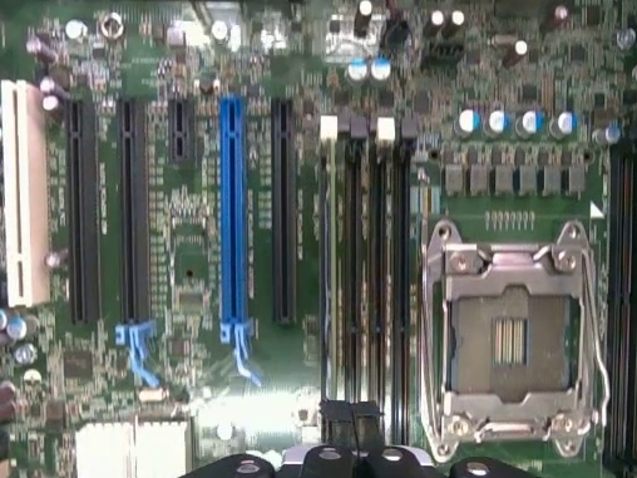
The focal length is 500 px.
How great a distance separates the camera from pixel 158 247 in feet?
0.678

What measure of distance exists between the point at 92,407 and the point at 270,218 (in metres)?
0.109

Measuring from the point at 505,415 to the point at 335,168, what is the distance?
12.6 cm

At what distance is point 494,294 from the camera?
201 mm

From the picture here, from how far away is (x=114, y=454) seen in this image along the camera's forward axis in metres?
0.196

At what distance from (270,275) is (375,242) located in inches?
1.81

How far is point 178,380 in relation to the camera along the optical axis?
0.207m

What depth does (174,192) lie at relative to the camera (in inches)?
8.13

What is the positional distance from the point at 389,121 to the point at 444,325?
87mm

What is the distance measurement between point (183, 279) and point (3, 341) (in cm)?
7.5

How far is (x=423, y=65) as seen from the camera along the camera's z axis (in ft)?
0.682

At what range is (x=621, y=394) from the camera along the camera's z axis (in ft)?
0.678

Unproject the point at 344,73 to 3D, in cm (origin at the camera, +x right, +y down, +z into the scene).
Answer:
(1.1, -6.9, 20.8)

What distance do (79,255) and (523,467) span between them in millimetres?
209

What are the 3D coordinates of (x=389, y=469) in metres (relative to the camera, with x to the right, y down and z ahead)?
(0.015, 0.048, 0.100)

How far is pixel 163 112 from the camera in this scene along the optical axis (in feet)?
0.677

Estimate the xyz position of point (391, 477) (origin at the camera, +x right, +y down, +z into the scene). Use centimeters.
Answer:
(1.5, 4.8, 9.6)

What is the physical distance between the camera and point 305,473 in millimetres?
97
